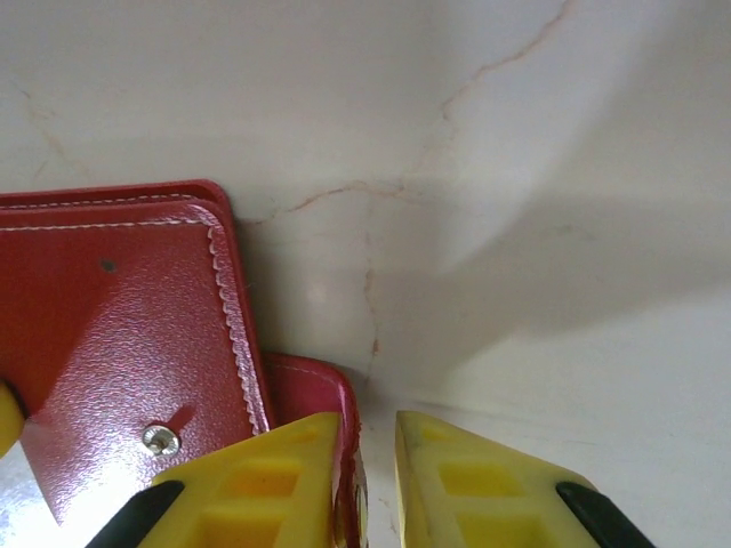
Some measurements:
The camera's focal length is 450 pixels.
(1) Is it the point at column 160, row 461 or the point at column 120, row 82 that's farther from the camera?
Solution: the point at column 160, row 461
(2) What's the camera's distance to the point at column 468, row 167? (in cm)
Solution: 7.7 cm
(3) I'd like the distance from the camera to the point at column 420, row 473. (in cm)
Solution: 6.6 cm
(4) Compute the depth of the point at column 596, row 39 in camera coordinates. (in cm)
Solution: 6.6 cm
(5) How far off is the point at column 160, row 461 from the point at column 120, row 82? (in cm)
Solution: 8.4 cm
